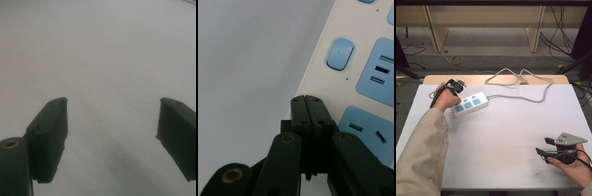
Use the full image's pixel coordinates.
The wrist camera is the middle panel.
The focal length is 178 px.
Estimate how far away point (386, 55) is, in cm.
9.8
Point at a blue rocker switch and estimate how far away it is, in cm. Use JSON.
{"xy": [340, 53], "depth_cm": 10.2}
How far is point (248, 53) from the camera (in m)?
0.151
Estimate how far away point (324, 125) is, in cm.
7.3
